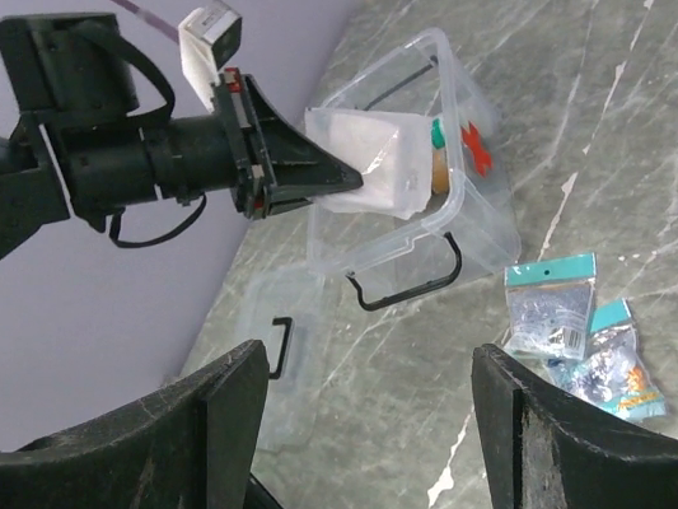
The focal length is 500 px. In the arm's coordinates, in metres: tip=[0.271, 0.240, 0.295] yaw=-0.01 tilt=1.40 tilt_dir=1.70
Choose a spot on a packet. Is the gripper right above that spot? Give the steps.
Packet: pixel (550, 294)
Spot straight below the gripper: (642, 456)
Offset right in the picture ≈ -0.041 m
Offset up in the picture ≈ 0.133 m
Picture right, in the arm's axes = (cos(yaw), sin(yaw)) = (cos(-0.01), sin(-0.01)) = (1.000, -0.010)
Picture up, in the arm's axes = (-sin(yaw), cos(yaw)) = (0.010, 1.000)
Move = offset right × picture right + offset up × picture up = -0.041 × (1.000, -0.010) + 0.133 × (0.010, 1.000) = (-0.040, 0.133) m
New position = tip + move = (0.271, 0.240) + (-0.040, 0.133) = (0.231, 0.373) m
Length of the move = √((-0.040)² + 0.133²) = 0.139 m
Lined up (within 0.02 m)? 0.139 ≥ 0.02, so no
